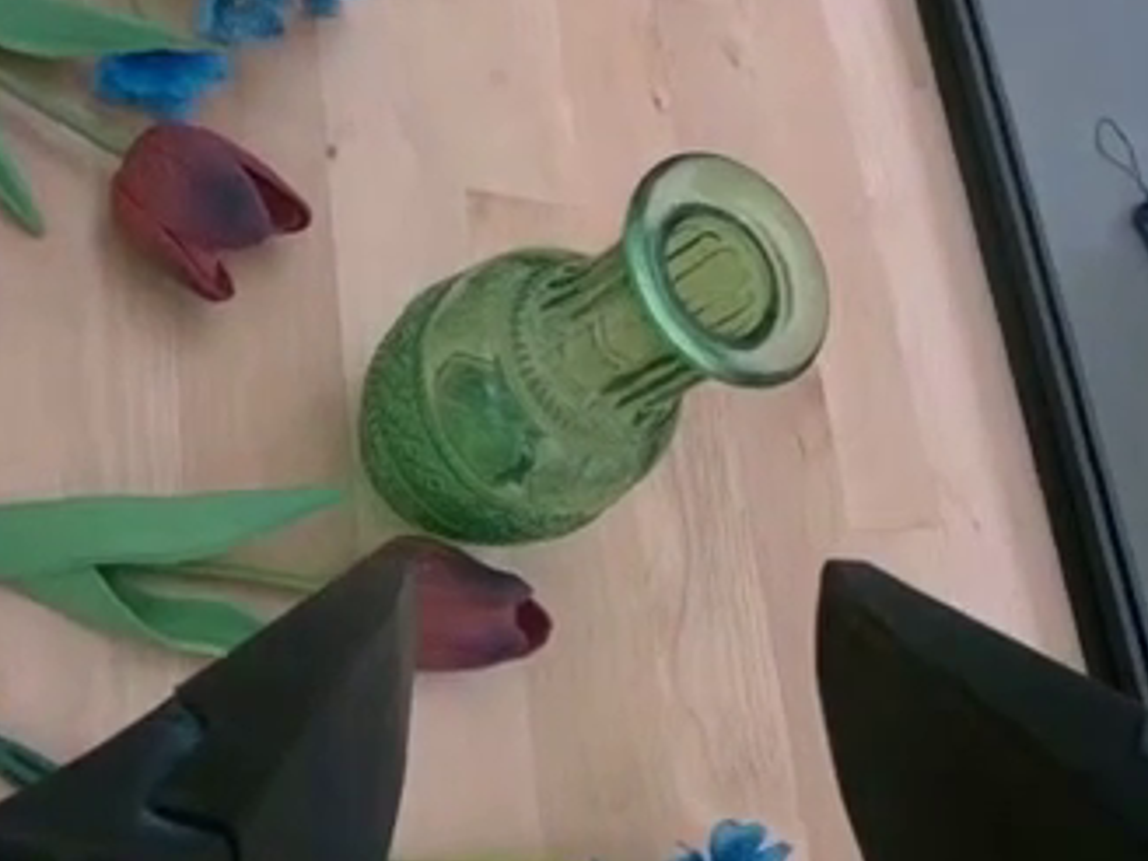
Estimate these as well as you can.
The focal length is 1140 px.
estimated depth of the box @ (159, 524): no box visible
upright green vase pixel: (579, 376)
